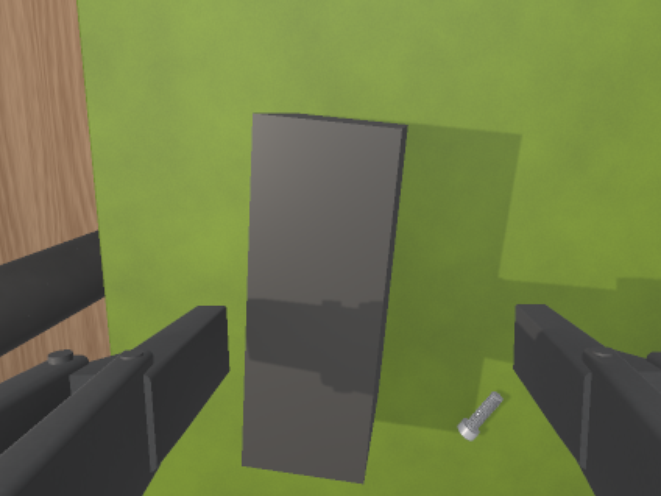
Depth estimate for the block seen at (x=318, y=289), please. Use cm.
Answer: 16.0 centimeters
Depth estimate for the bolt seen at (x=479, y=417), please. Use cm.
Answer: 21.7 centimeters
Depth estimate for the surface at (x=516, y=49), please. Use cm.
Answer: 18.0 centimeters
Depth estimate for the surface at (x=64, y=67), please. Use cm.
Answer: 107.6 centimeters
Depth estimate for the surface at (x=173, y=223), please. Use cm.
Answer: 22.7 centimeters
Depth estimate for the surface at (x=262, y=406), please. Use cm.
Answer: 17.6 centimeters
